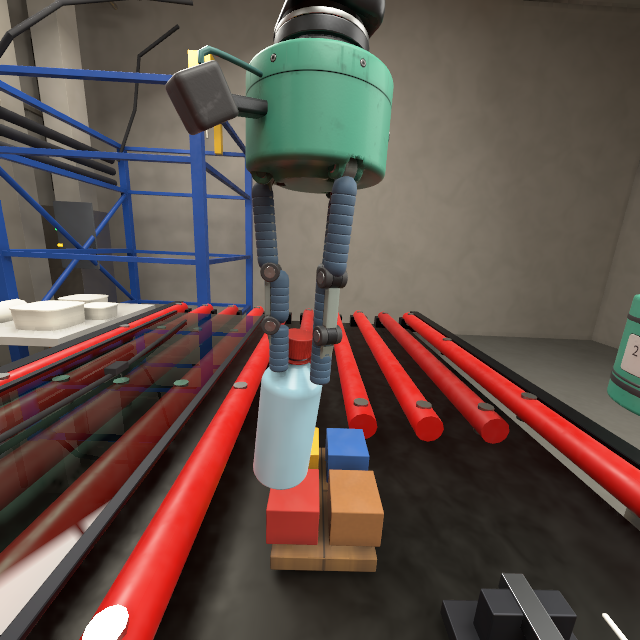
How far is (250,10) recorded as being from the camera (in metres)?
3.962

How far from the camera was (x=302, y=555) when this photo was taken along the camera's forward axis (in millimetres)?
422

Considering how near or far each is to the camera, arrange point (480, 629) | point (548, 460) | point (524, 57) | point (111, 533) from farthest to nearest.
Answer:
1. point (524, 57)
2. point (548, 460)
3. point (111, 533)
4. point (480, 629)

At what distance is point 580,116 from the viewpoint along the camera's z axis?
4300 millimetres

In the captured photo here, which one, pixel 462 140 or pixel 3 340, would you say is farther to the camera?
pixel 462 140

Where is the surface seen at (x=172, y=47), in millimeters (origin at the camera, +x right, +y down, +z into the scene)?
(-1984, -3665, 4047)

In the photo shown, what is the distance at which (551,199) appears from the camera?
4.556m

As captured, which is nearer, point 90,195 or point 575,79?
point 90,195

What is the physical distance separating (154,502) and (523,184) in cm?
569.4

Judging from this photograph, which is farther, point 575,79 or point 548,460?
point 575,79

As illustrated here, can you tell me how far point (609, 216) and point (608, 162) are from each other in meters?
0.781

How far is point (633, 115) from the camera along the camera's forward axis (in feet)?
14.127

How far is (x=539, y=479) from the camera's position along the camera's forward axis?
634 millimetres

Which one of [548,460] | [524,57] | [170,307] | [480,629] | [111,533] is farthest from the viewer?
[524,57]

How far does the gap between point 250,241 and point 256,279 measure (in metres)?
0.938

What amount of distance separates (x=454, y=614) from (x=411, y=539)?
130 millimetres

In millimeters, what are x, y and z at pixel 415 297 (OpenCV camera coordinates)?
(1549, -365, 4879)

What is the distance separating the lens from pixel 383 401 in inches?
36.67

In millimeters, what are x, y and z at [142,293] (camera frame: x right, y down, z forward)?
(-2837, -424, 4809)

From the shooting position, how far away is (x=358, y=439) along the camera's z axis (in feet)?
1.929

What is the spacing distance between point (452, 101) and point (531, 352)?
3712 millimetres

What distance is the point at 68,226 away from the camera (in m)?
3.242

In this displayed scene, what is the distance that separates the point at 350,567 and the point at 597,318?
646.9cm
